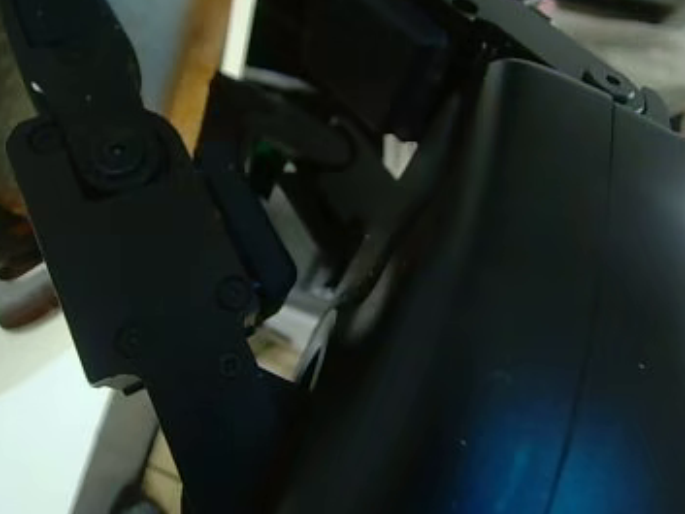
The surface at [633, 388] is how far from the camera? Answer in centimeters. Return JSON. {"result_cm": 6.1}
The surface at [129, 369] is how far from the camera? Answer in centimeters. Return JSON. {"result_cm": 7.0}
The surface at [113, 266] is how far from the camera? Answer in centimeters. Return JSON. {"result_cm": 7.2}
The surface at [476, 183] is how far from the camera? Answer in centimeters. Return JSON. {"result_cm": 6.6}
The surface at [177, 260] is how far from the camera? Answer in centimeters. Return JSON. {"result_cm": 7.3}
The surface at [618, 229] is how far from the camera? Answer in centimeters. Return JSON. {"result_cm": 6.7}
